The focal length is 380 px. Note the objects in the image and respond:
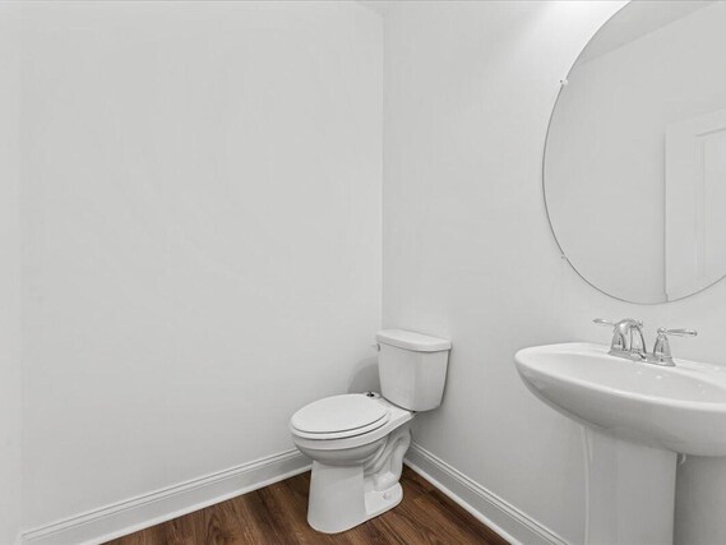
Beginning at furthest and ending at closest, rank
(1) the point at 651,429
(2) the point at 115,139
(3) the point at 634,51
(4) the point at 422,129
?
(4) the point at 422,129 > (2) the point at 115,139 > (3) the point at 634,51 > (1) the point at 651,429

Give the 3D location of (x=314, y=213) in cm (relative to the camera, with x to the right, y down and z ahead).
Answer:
(-24, -30, 195)

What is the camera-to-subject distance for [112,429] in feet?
4.94

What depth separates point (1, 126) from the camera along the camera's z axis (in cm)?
115

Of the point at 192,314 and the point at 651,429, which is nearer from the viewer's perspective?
the point at 651,429

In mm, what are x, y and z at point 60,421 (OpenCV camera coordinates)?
(-1085, 537, 1414)

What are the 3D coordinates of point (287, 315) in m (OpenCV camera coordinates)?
(-0.37, 0.21, 1.88)

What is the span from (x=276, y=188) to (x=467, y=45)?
3.49 feet

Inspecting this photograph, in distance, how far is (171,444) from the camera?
1.62 m

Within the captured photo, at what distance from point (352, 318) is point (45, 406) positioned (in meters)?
1.29

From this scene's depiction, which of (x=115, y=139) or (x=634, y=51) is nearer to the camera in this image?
(x=634, y=51)

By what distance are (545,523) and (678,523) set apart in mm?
429

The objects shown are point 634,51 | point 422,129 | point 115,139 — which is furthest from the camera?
point 422,129

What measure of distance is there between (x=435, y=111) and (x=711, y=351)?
1.41m

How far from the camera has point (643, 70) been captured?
1075mm

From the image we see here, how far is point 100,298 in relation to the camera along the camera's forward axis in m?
1.47

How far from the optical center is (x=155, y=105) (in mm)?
1553

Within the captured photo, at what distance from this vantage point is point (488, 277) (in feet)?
5.06

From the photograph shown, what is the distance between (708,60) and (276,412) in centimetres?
201

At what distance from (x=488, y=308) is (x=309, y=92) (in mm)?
1361

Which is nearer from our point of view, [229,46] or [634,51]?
[634,51]

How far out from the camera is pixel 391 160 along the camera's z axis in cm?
212

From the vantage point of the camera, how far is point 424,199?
6.14 feet
